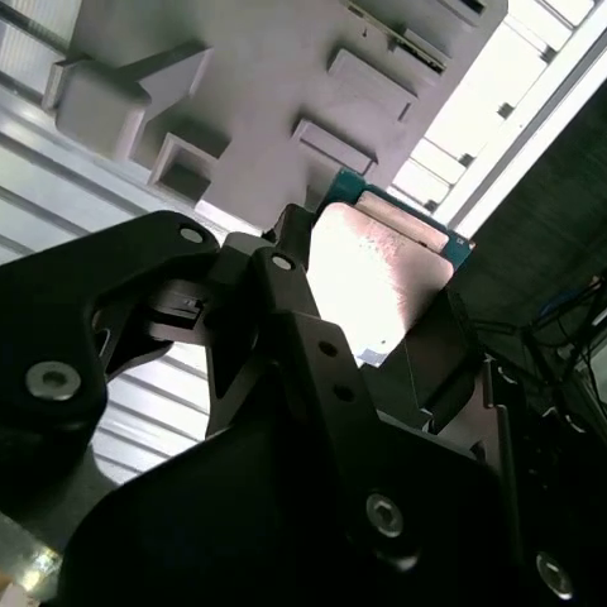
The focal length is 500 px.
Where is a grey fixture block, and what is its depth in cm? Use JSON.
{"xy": [357, 75], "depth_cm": 30.0}
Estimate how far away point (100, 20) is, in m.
0.298
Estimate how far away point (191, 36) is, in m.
0.301
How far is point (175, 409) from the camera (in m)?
0.475
